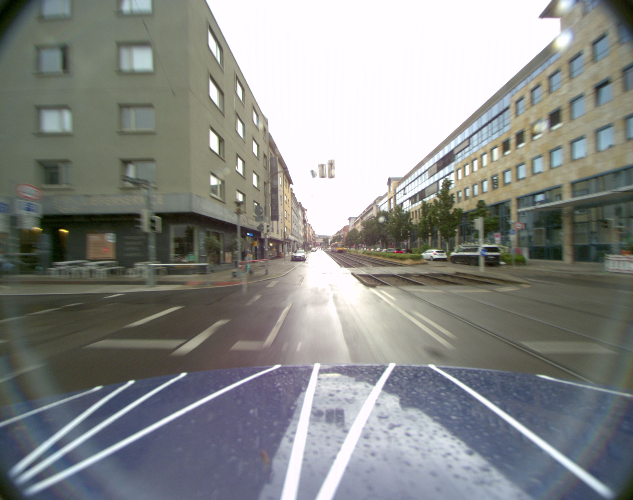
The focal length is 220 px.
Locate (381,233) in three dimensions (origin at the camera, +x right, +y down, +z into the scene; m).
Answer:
(16.68, -4.97, 57.93)

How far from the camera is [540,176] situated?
20.6 m

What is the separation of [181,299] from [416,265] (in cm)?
1627

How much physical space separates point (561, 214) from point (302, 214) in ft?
211

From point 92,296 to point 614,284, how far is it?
20.2 metres

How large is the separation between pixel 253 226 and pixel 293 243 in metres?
29.3

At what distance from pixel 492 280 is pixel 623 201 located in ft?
46.6

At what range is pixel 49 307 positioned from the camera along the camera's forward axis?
6.47 metres

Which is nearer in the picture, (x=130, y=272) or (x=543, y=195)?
(x=130, y=272)

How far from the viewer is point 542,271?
50.2 feet

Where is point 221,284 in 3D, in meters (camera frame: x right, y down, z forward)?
(-4.41, 1.48, 10.23)

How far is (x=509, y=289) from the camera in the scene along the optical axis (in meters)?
7.76

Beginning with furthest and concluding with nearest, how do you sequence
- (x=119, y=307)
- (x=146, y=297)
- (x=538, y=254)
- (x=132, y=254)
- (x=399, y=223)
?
(x=399, y=223), (x=538, y=254), (x=132, y=254), (x=146, y=297), (x=119, y=307)

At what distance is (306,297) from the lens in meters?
7.88

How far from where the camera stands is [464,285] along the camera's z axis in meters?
8.96

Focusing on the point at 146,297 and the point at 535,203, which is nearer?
the point at 146,297

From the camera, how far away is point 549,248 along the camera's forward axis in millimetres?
20065

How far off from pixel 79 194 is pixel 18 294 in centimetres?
622

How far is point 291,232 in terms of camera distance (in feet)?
152

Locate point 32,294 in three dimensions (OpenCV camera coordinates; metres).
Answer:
(-10.43, 1.53, 8.12)

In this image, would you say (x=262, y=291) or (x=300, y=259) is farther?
(x=300, y=259)

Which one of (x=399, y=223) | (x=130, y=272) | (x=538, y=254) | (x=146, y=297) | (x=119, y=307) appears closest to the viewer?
(x=119, y=307)

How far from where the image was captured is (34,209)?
8784 millimetres
